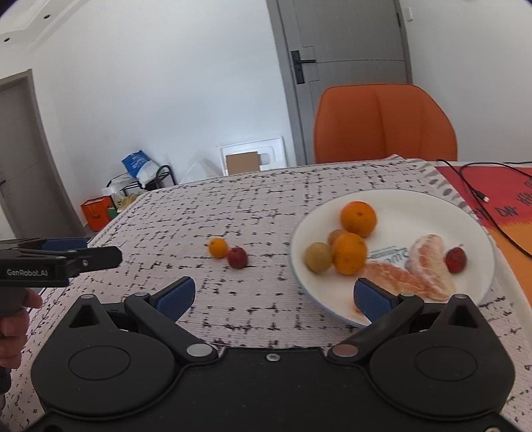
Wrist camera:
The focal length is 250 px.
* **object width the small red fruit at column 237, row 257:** 0.9 inches
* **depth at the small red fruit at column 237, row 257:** 10.8 inches
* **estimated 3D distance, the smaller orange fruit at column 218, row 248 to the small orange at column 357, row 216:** 6.5 inches
